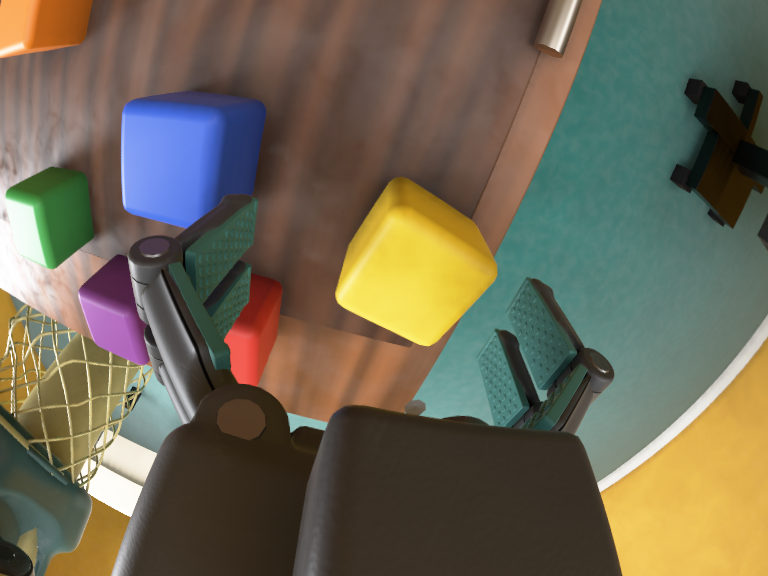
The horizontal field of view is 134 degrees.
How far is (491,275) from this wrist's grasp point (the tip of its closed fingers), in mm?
56

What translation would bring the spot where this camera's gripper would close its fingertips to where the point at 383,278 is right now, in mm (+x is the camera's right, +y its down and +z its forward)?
(1, -5, 19)

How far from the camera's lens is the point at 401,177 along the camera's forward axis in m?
0.181

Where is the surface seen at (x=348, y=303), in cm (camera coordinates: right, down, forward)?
(-1.8, 0.8, 16.5)

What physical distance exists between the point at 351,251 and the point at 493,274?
7.9 cm

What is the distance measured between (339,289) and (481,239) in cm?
8.1

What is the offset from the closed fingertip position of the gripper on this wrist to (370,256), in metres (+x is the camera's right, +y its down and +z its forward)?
(-0.005, -0.015, 0.014)

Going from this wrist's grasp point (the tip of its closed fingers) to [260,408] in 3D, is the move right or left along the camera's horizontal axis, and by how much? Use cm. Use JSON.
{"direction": "left", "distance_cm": 1.9}

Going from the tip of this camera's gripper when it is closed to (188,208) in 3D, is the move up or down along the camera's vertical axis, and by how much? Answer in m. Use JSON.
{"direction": "up", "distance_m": 0.039}

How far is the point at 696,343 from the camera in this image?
4.183 ft

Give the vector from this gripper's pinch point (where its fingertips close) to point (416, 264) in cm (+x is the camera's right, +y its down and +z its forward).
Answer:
(1.6, -1.1, 1.4)

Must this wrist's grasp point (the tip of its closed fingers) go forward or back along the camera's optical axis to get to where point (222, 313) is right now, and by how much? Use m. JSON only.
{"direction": "back", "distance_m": 0.028}

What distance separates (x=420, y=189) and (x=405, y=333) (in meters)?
0.081

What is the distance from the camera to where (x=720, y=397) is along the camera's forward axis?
1.429 m

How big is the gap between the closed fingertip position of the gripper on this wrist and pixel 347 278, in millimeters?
30

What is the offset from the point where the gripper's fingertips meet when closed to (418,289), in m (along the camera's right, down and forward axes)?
(0.017, 0.001, 0.022)

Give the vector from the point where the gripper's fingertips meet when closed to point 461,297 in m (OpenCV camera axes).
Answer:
(0.039, 0.005, 0.024)

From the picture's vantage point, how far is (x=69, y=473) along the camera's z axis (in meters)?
0.453

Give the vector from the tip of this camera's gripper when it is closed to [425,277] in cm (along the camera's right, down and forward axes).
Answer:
(2.0, -0.5, 1.8)

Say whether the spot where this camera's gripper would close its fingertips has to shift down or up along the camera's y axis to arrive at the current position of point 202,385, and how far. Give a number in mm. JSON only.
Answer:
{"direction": "down", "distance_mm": 18}
